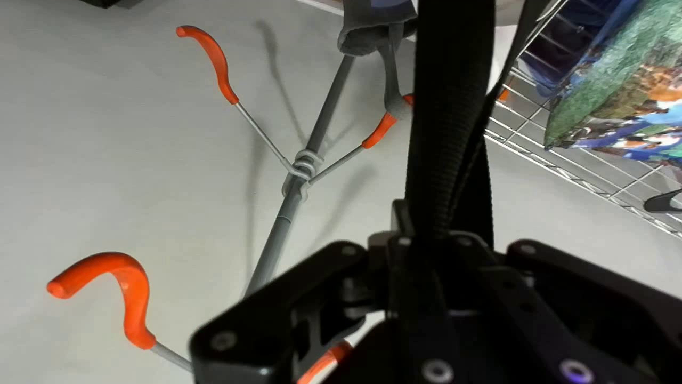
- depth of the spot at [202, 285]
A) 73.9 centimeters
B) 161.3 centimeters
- A
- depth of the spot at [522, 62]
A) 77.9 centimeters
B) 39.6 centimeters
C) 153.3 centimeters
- A
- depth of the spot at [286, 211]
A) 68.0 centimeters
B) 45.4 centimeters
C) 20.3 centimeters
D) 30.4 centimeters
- A
